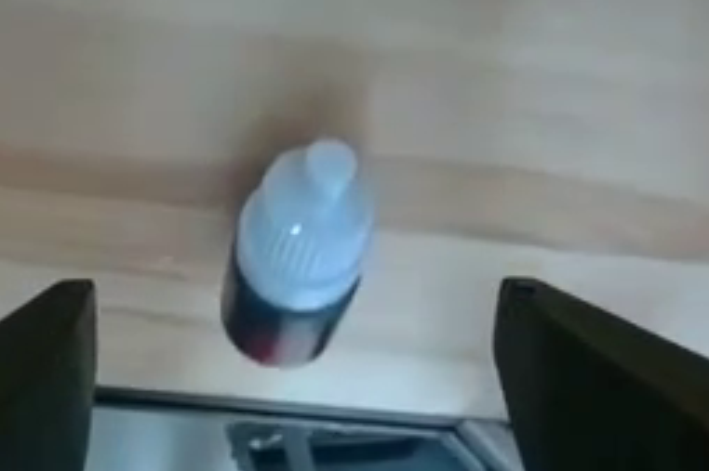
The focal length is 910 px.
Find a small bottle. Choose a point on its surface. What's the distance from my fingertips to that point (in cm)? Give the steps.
Where the fingertips would meet: pixel (318, 326), depth ≈ 10.9 cm
Small bottle: pixel (297, 257), depth ≈ 11.5 cm
Forward = object depth - fingertip depth = 11.5 - 10.9 = 0.6 cm
Right of the fingertips ≈ -0.2 cm
Down from the fingertips ≈ -0.8 cm
Distance = √(forward² + right² + down²) = √(0.6² + (-0.2)² + (-0.8)²) = 1.0 cm
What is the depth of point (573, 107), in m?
0.110
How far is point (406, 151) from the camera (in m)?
0.121
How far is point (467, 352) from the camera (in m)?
0.187
